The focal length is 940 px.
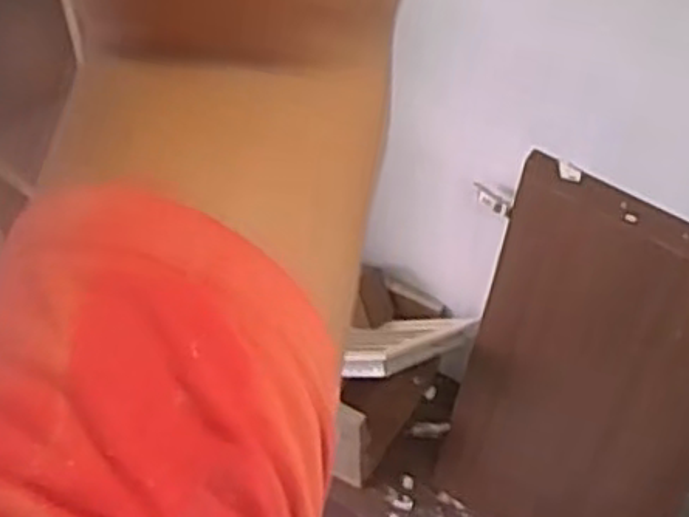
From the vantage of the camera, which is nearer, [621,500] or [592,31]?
[592,31]

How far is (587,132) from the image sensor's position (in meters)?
1.245

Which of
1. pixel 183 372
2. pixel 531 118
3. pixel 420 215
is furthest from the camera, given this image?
pixel 420 215

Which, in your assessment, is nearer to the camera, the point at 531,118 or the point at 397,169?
the point at 531,118

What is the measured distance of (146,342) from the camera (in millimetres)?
217

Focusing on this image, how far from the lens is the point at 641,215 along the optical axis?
48.73 inches

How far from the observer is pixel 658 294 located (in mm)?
1271

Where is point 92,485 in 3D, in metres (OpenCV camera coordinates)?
(-0.054, 0.048, 0.204)

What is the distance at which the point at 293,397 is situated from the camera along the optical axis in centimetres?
23.7

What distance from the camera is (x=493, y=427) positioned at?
5.029 feet

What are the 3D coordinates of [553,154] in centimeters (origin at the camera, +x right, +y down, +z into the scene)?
(29.2, -14.6, 129.9)

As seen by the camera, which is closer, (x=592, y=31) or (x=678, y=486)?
(x=592, y=31)

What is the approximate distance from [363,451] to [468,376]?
25.2cm

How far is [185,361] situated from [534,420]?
1.334m

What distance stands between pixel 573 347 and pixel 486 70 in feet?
1.415

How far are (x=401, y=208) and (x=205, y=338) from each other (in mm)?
1403

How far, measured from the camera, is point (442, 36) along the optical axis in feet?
4.467

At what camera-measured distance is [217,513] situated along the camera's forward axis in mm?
216

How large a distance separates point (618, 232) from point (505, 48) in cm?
29.6

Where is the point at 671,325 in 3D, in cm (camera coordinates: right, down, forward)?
(45.4, 9.4, 127.7)

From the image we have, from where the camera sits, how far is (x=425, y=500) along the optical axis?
164.3cm

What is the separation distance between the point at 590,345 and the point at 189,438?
1.233m

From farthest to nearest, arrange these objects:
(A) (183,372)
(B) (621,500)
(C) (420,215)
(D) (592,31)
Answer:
1. (C) (420,215)
2. (B) (621,500)
3. (D) (592,31)
4. (A) (183,372)
